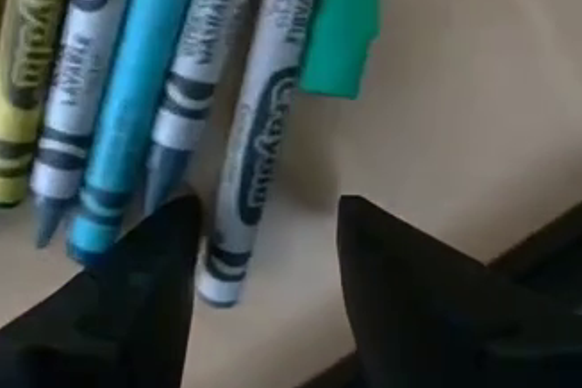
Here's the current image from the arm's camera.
The straight-line distance between the gripper tips and the short green stub is 41 mm.
